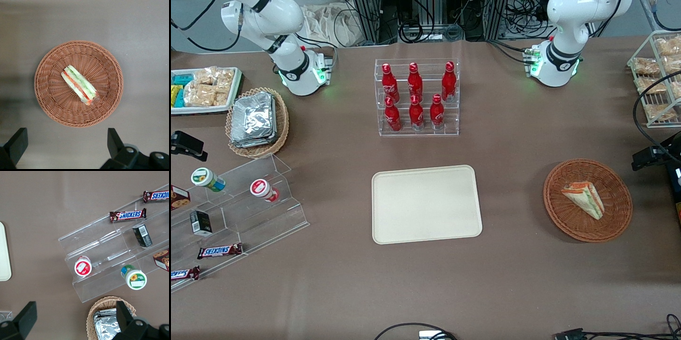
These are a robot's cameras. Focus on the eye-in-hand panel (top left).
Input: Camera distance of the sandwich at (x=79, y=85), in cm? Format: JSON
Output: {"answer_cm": 40.9}
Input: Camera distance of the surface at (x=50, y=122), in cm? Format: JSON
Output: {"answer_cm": 52.7}
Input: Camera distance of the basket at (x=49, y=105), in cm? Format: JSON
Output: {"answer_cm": 47.5}
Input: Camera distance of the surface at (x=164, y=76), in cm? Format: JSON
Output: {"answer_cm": 51.0}
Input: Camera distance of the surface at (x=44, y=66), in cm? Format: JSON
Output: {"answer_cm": 43.6}
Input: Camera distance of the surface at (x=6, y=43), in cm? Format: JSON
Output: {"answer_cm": 46.0}
